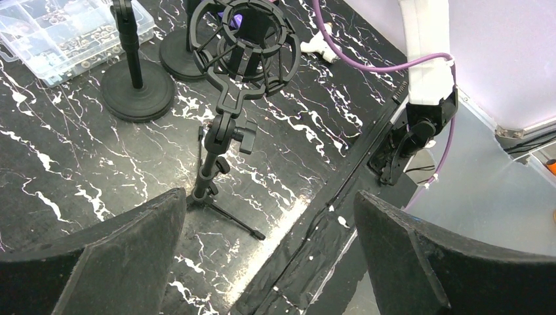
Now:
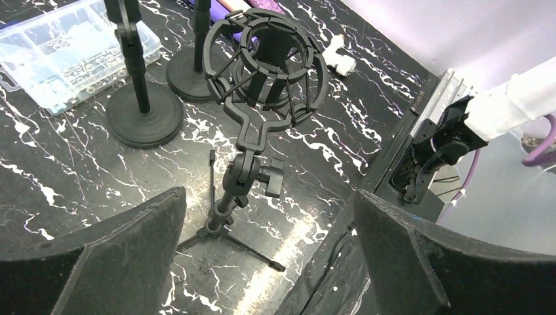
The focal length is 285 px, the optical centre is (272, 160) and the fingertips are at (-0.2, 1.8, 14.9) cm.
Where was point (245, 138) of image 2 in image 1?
[224, 103]
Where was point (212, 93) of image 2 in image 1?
[197, 64]
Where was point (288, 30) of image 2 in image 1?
[266, 11]
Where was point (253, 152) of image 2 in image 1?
[230, 114]
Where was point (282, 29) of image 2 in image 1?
[260, 9]
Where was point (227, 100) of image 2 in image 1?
[209, 69]
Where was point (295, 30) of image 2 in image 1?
[271, 11]
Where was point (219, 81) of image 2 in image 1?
[203, 53]
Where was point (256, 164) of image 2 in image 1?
[231, 124]
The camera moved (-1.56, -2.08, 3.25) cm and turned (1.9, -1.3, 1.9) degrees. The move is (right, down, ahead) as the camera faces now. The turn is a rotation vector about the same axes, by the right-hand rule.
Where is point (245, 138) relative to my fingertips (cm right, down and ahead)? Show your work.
In image 1: (224, 103)
Lens distortion: small
Corrected for the turn = (224, 103) rotated by (-1.9, 1.3, -1.9) degrees = (229, 114)
Parallax in y = 114 - 138 = -24 px
Pixels from centre = 114 - 160 = -46 px
Depth = (focal length × move down - pixels from centre × move ahead) / parallax = (285 × (-2.08) - (-46) × 3.25) / (-24) = (-592.8 - (-149.5)) / (-24) = -443.3 / (-24) = 18.5 cm
Right of the camera = (x - centre x) × depth / focal length = (245 - 272) × 18.5 / 285 = -1.8 cm
Down from the camera = (y - centre y) × depth / focal length = (138 - 160) × 18.5 / 285 = -1.4 cm
Offset = (right, down, depth) - fingertips = (-1.8, -1.4, 18.5) - (-0.2, 1.8, 14.9) = (-1.6, -3.2, 3.6) cm
Between the fingers? no
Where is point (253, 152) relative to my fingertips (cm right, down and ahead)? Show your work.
In image 1: (230, 114)
Lens distortion: small
Corrected for the turn = (230, 114) rotated by (-1.9, 1.3, -1.9) degrees = (235, 125)
Parallax in y = 125 - 152 = -27 px
Pixels from centre = 125 - 160 = -35 px
Depth = (focal length × move down - pixels from centre × move ahead) / parallax = (285 × (-2.08) - (-35) × 3.25) / (-27) = (-592.8 - (-113.75)) / (-27) = -479.05 / (-27) = 17.7 cm
Right of the camera = (x - centre x) × depth / focal length = (253 - 272) × 17.7 / 285 = -1.2 cm
Down from the camera = (y - centre y) × depth / focal length = (152 - 160) × 17.7 / 285 = -0.5 cm
Offset = (right, down, depth) - fingertips = (-1.2, -0.5, 17.7) - (-0.2, 1.8, 14.9) = (-1.0, -2.3, 2.8) cm
Between the fingers? no
